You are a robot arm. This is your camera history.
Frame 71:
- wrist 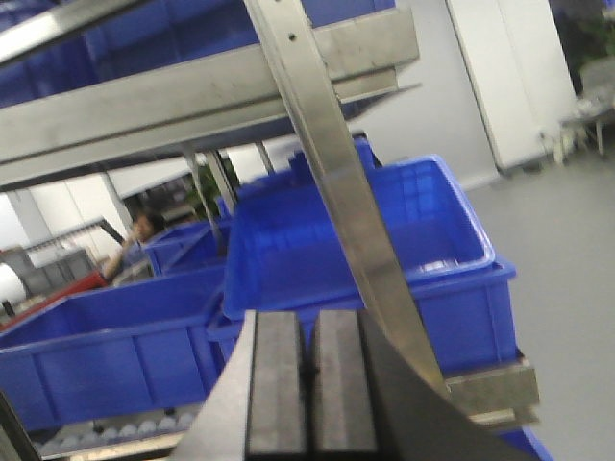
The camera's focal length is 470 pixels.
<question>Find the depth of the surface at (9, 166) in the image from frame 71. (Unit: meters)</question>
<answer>0.677 m.</answer>
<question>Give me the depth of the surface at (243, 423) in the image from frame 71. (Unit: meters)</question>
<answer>0.080 m.</answer>
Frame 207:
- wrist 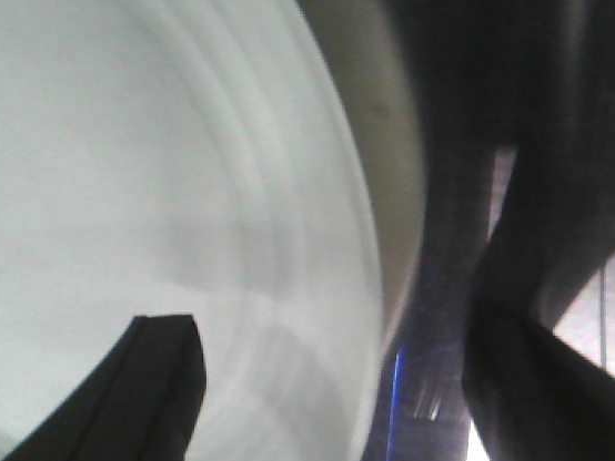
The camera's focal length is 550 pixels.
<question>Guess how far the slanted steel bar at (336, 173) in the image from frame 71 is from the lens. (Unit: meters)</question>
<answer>0.590 m.</answer>
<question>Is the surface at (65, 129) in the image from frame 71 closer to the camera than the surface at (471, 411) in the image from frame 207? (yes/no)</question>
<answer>No.</answer>
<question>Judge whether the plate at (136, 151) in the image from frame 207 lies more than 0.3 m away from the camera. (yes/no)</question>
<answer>No.</answer>
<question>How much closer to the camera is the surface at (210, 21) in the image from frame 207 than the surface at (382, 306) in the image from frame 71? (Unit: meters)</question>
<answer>0.519 m.</answer>
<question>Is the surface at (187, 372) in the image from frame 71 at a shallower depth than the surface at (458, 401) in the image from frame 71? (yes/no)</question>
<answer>No.</answer>
